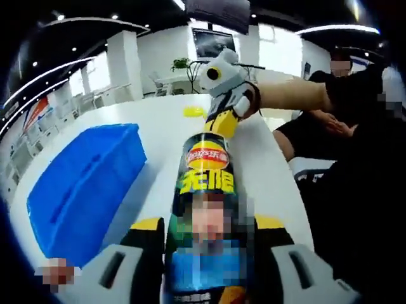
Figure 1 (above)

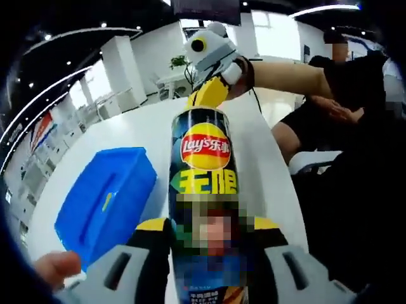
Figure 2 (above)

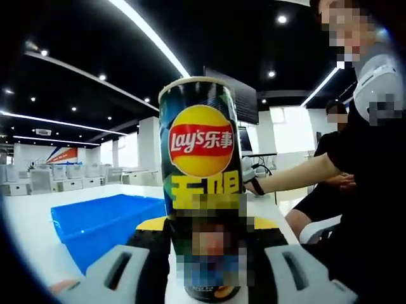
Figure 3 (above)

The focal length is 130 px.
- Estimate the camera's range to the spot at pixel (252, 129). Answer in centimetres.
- 450.3 centimetres from the camera.
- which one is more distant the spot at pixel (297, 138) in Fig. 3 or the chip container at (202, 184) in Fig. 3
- It's the spot at pixel (297, 138) in Fig. 3.
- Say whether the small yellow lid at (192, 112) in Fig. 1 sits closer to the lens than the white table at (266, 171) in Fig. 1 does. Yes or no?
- No
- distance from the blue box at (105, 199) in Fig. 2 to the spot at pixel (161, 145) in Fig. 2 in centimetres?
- The distance is about 20.7 centimetres.
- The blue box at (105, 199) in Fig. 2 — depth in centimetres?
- I'd say 22.3 centimetres.
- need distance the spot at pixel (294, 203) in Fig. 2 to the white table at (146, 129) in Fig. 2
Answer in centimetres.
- It comes to 47.7 centimetres.
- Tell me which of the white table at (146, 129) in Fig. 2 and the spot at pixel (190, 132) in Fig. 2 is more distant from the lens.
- That's the white table at (146, 129) in Fig. 2.
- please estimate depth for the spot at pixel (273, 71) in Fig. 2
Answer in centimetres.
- 22.9 centimetres from the camera.
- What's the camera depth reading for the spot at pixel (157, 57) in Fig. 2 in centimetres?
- About 347.2 centimetres from the camera.
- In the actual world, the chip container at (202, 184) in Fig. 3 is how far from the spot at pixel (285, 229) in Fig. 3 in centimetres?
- 23.0 centimetres
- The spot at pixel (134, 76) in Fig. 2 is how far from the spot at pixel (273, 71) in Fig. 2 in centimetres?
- ~453.0 centimetres
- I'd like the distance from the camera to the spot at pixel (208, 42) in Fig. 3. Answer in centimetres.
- Its depth is about 174.6 centimetres.
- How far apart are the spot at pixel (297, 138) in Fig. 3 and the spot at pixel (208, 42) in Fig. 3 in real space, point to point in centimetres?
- roughly 420.3 centimetres
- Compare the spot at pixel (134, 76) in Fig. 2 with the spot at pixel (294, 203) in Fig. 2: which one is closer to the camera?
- That would be the spot at pixel (294, 203) in Fig. 2.
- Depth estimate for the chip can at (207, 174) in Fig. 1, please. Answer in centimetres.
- The camera is 11.4 centimetres from the chip can at (207, 174) in Fig. 1.
